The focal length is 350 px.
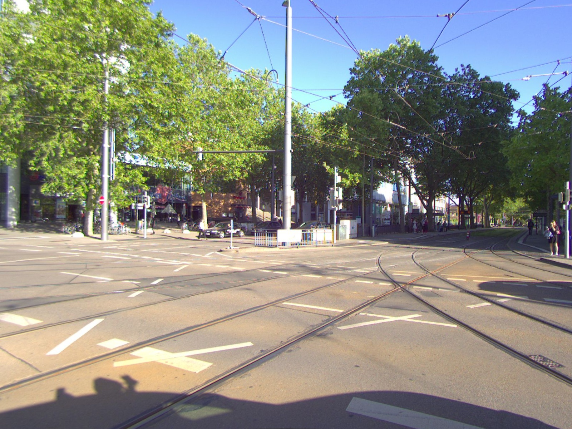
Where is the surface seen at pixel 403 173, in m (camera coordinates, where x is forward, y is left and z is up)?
(47.56, -15.89, 5.34)

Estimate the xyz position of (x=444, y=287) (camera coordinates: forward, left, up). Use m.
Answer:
(8.49, -3.83, -1.69)

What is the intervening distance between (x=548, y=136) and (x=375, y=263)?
1601 cm

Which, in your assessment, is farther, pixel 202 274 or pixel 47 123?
pixel 47 123

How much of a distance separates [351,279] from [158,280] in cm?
520

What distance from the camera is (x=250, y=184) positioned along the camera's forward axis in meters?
46.5

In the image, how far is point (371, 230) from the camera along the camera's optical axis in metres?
31.5

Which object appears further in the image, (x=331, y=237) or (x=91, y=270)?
(x=331, y=237)

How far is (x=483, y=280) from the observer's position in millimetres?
9452

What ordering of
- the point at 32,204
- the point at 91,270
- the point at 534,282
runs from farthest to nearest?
the point at 32,204 → the point at 91,270 → the point at 534,282

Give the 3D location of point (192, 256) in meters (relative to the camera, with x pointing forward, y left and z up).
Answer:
(14.78, 3.91, -1.71)

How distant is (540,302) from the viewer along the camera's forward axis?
6.97 metres

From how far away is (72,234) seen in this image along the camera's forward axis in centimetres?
2678

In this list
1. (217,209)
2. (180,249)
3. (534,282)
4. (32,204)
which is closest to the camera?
(534,282)

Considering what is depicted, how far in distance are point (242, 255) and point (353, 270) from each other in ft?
18.8

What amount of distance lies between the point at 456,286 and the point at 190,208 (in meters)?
66.7

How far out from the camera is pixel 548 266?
12788mm

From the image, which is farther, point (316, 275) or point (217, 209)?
point (217, 209)

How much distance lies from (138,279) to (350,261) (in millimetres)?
7767

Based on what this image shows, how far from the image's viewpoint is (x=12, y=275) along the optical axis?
9757 mm

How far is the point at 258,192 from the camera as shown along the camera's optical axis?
4637 cm

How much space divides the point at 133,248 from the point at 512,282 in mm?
17375

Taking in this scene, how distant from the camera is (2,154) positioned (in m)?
29.3
